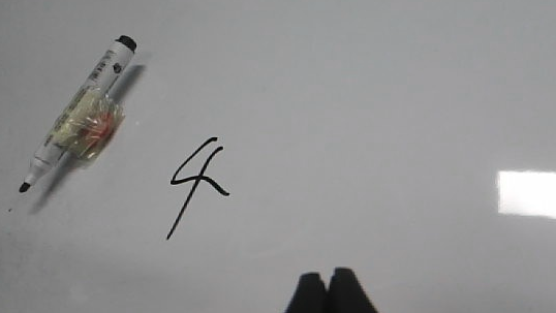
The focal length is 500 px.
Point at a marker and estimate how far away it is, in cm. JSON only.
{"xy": [61, 137], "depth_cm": 35.8}
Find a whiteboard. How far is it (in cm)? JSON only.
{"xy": [369, 75], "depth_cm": 30.1}
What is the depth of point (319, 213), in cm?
26.9
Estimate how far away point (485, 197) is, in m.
0.235
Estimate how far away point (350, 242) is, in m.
0.253
